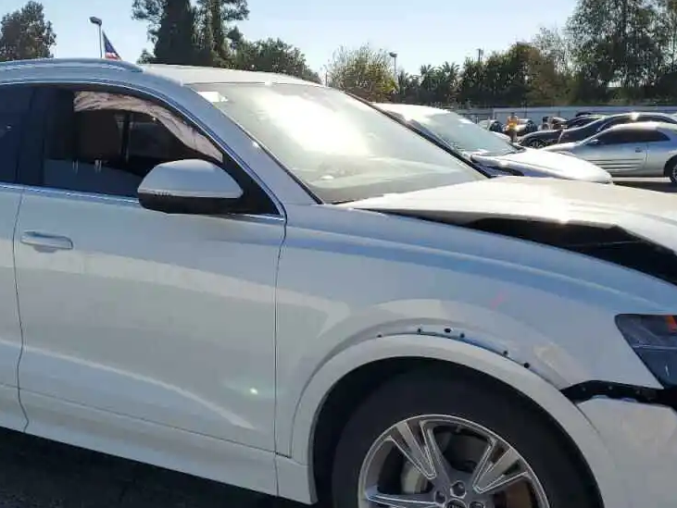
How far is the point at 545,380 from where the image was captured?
2.59 meters

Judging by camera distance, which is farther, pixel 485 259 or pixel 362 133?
pixel 362 133

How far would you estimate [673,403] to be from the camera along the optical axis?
8.16ft

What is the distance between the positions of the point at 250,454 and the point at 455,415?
0.78m

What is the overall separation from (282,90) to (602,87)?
73358mm

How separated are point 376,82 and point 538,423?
70.5 m

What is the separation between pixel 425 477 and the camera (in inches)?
114

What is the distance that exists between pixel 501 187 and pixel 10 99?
2051mm

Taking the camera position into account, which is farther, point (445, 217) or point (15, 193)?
point (15, 193)

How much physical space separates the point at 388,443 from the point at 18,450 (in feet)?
7.88

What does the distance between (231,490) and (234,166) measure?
1547 mm

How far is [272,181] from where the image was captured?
10.5 ft

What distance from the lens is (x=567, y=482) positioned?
261cm

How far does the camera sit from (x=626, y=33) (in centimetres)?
7181

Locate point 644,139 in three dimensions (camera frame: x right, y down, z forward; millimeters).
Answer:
(6797, -2557, 21665)

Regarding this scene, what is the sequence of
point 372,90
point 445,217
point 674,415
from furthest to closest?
point 372,90
point 445,217
point 674,415

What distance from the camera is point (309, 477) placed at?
10.1ft

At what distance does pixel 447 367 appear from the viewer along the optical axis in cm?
281

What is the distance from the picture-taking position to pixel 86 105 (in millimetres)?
3740

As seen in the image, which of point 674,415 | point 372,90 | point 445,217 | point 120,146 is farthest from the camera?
point 372,90

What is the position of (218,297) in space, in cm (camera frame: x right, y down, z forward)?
(-40, 14, 314)

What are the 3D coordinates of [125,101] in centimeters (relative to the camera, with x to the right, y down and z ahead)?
(-82, -59, 365)
